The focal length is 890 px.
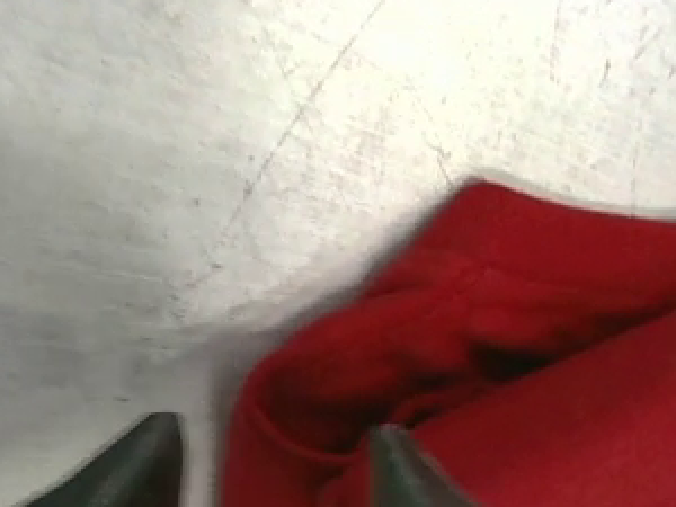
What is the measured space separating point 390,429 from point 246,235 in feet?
0.152

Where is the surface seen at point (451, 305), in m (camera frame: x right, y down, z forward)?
(0.024, 0.011, 0.186)

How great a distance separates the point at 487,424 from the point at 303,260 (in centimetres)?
5.3

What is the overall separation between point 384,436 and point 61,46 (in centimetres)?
7.6

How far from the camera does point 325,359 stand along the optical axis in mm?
175

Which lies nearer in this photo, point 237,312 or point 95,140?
point 95,140

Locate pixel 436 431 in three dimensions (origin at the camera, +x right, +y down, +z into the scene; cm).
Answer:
(2.0, 3.7, 18.1)

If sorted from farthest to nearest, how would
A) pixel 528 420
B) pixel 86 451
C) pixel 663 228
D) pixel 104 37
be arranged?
1. pixel 663 228
2. pixel 528 420
3. pixel 86 451
4. pixel 104 37

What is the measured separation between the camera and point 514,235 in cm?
19.2

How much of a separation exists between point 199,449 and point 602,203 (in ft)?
0.373

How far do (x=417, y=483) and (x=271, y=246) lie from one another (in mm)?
70

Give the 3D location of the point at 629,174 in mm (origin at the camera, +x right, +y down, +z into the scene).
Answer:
(71, -19, 220)

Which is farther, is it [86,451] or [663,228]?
[663,228]

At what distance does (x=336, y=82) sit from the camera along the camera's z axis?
164 mm

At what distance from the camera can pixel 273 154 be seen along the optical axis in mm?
161

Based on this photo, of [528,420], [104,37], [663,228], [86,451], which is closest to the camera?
[104,37]

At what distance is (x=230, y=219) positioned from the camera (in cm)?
16.1

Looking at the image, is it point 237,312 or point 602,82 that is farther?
point 602,82

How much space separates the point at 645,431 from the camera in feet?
0.657

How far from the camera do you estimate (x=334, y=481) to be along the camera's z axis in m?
0.174

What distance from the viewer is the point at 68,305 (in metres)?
0.148

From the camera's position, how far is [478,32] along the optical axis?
0.178 meters
